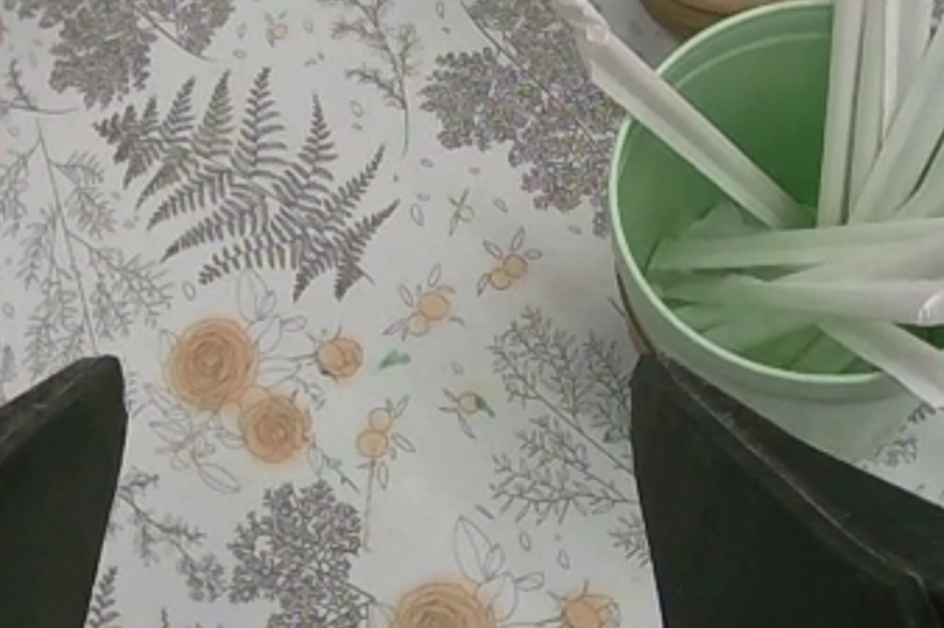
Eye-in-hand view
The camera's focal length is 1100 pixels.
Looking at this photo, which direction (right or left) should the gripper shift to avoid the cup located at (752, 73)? left
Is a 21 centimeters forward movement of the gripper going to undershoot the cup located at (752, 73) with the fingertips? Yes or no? no
